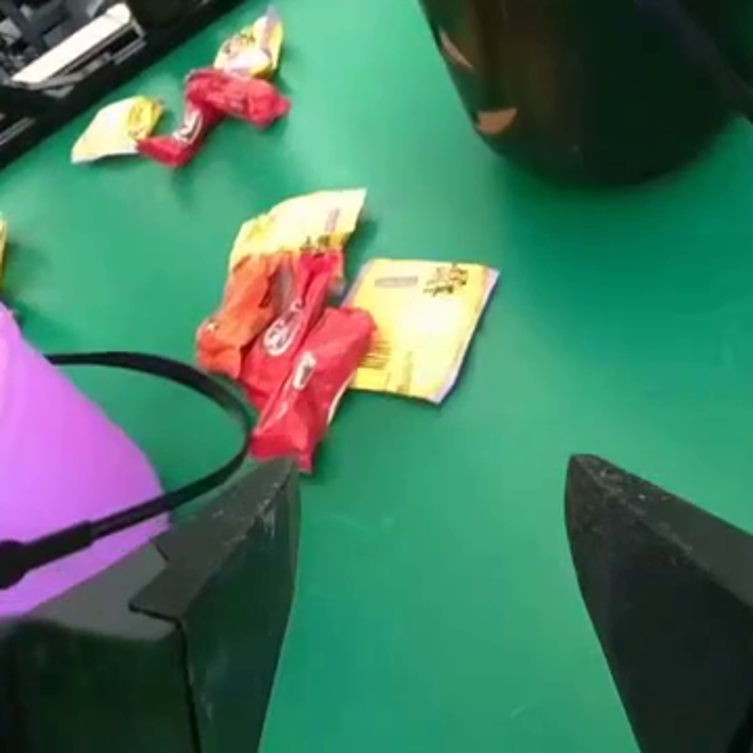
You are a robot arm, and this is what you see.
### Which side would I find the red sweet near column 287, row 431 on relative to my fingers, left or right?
I'd say left.

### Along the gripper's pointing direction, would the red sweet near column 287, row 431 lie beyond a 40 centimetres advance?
No.

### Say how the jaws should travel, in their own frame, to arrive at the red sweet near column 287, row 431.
It's 5.0 centimetres to the left, 8.1 centimetres down and 19.0 centimetres forward.

